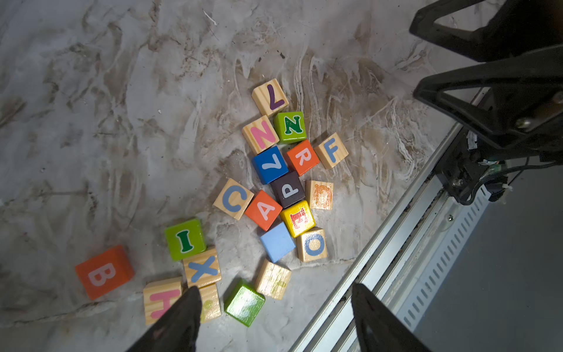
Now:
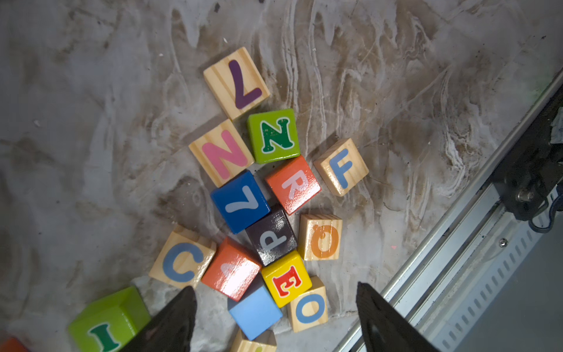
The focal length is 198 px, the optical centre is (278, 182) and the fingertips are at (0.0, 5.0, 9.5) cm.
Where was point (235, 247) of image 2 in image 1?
[266, 193]
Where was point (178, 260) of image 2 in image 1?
[231, 196]
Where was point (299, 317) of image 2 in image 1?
[307, 250]
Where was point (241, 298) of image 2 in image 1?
[269, 228]
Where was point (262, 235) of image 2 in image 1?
[283, 186]
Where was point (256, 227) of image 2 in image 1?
[280, 180]
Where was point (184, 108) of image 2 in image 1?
[238, 109]
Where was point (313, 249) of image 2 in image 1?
[315, 201]
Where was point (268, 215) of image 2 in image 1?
[287, 173]
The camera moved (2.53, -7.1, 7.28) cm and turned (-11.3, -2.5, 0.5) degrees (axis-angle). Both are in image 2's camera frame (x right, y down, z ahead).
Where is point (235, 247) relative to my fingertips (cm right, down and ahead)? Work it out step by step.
Same point in image 1: (266, 193)
Lens distortion: small
Without the rotation = (266, 193) rotated by (11.3, 2.5, -0.5) degrees = (275, 154)
Disparity in y = 154 - 247 = -93 px
Pixels from centre = 154 - 182 = -28 px
Depth = (focal length × move down - pixels from centre × move ahead) / disparity = (198 × (-7.1) - (-28) × 7.28) / (-93) = (-1405.8 - (-203.84)) / (-93) = -1201.96 / (-93) = 12.9 cm
Right of the camera ≈ -2.8 cm
Down from the camera ≈ 4.0 cm
From the fingertips = (right, down, depth) - fingertips = (-2.8, 4.0, 12.9) - (0.0, 5.0, 9.5) = (-2.8, -1.0, 3.4) cm
Between the fingers? no
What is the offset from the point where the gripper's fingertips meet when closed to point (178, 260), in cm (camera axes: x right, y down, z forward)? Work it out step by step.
Same point in image 1: (231, 196)
Lens distortion: small
Without the rotation = (231, 196) rotated by (11.3, 2.5, -0.5) degrees = (240, 157)
Disparity in y = 157 - 260 = -103 px
Pixels from centre = 157 - 182 = -25 px
Depth = (focal length × move down - pixels from centre × move ahead) / disparity = (198 × (-7.1) - (-25) × 7.28) / (-103) = (-1405.8 - (-182)) / (-103) = -1223.8 / (-103) = 11.9 cm
Right of the camera ≈ -6.0 cm
Down from the camera ≈ 4.4 cm
From the fingertips = (right, down, depth) - fingertips = (-6.0, 4.4, 11.9) - (0.0, 5.0, 9.5) = (-6.0, -0.6, 2.4) cm
Between the fingers? no
